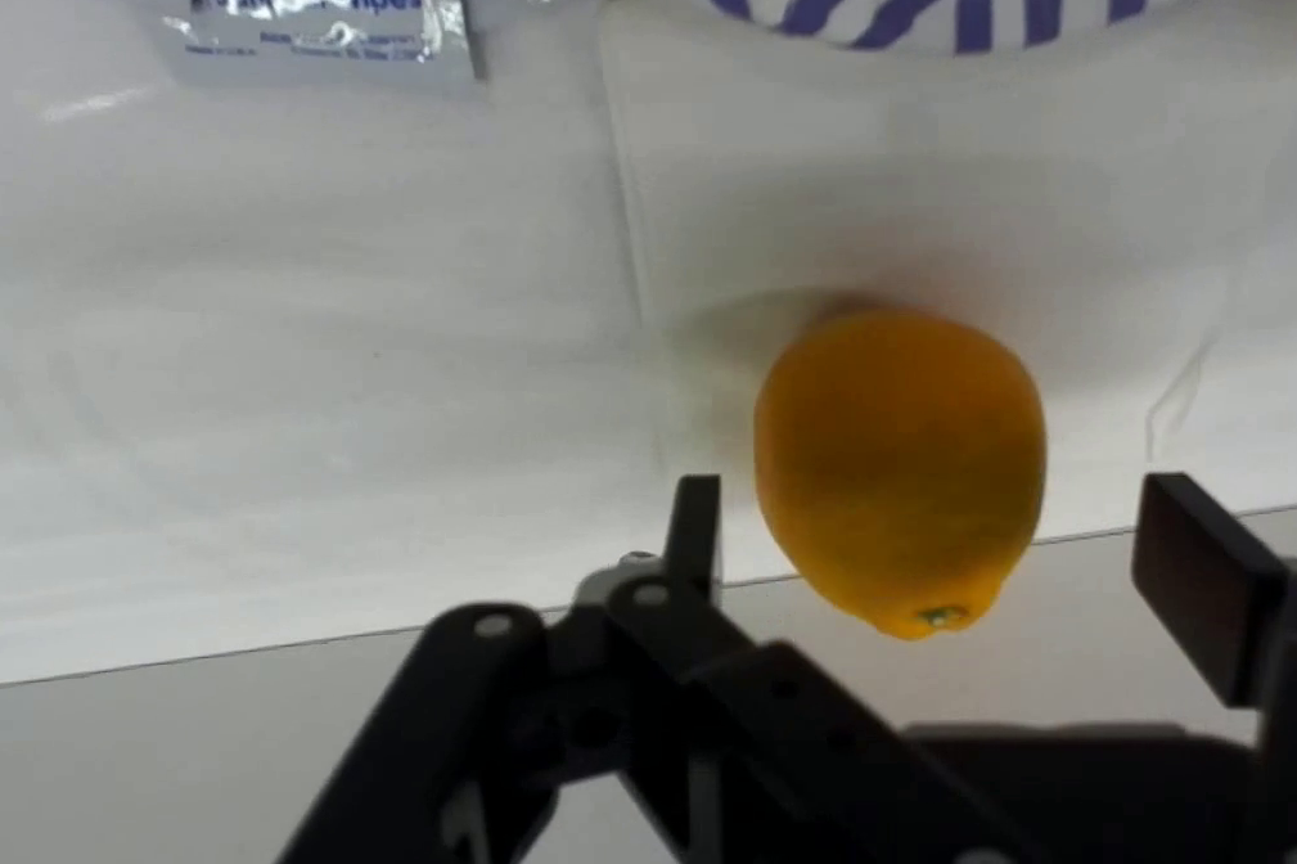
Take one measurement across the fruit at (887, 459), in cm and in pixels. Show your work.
True size ≈ 6.1 cm
Edge pixels: (759, 395), (1035, 533)
Size in the image = √((1035 - 759)² + (533 - 395)²) = 309 px
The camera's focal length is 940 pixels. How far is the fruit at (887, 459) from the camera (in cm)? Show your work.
Distance from the camera = focal length × true size / size in the image = 940 × 6.1 / 309 = 18.6 cm
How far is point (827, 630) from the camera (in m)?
0.29
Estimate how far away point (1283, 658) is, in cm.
9.7
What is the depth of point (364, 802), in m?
0.09
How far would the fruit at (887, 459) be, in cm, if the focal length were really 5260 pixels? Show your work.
Distance from the camera = focal length × true size / size in the image = 5260 × 6.1 / 309 = 103.8 cm
